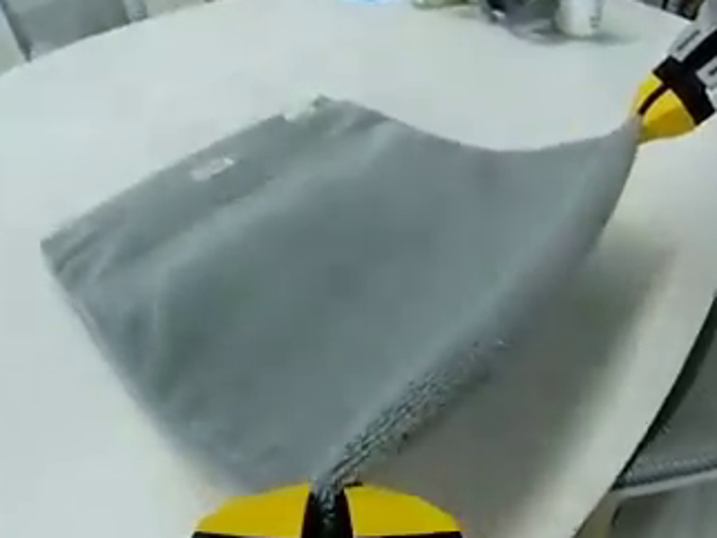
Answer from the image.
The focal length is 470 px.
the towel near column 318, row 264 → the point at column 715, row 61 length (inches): 12
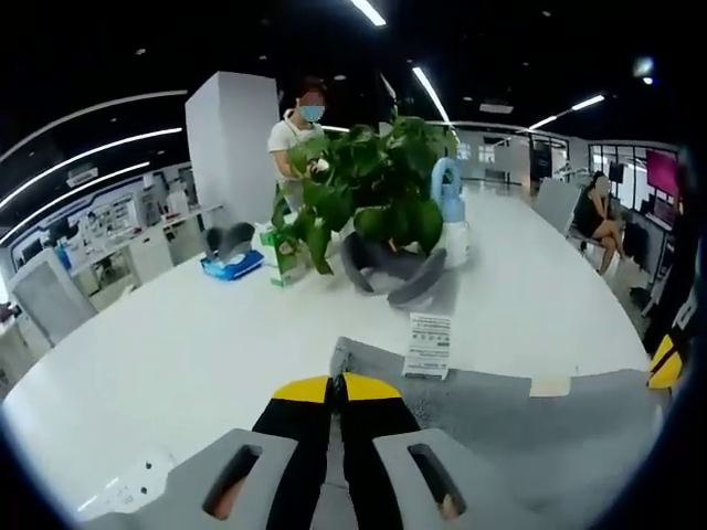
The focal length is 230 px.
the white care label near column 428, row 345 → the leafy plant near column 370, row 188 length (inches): 11
